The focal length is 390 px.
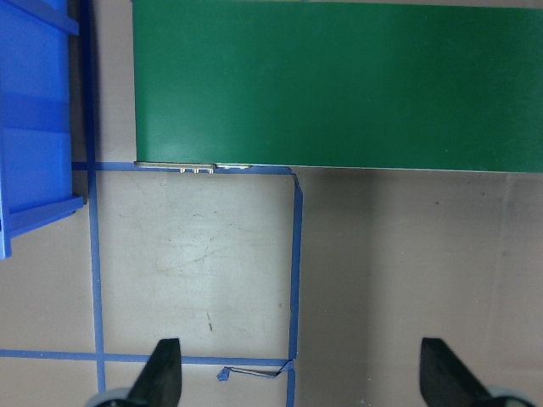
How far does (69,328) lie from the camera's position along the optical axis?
1.606 ft

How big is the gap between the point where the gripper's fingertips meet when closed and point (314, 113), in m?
0.260

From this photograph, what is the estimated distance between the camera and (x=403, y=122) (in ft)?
1.226

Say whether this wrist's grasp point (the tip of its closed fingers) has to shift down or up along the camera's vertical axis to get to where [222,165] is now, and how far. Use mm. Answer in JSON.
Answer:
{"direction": "up", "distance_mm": 96}

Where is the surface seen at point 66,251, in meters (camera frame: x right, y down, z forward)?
(-0.249, 0.056, 0.474)

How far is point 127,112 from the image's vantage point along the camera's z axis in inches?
17.53

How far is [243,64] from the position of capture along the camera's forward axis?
0.368 meters

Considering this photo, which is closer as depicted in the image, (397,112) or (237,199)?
(397,112)

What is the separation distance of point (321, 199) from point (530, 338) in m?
0.312

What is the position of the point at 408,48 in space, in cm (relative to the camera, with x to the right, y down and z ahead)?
(12.5, -14.5, 36.4)

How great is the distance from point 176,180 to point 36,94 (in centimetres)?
16.0

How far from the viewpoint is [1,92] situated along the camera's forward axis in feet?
1.076

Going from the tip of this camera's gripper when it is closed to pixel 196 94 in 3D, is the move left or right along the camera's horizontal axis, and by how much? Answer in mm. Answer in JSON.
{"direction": "left", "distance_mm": 86}

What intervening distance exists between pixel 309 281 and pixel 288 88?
0.228 m

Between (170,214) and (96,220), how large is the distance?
0.291ft

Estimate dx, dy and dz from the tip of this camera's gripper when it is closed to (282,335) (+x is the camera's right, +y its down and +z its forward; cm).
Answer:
(-0.1, 10.4, 32.6)

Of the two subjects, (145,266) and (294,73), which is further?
(145,266)

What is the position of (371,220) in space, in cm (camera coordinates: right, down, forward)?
(11.4, 1.9, 46.1)

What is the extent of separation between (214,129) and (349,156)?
0.132 metres

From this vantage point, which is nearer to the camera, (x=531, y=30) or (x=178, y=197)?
(x=531, y=30)

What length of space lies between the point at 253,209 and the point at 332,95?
0.161 meters

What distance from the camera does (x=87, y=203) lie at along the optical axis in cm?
46.3

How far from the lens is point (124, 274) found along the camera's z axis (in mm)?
477

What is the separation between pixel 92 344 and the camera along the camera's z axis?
1.615ft

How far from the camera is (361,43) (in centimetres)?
36.4
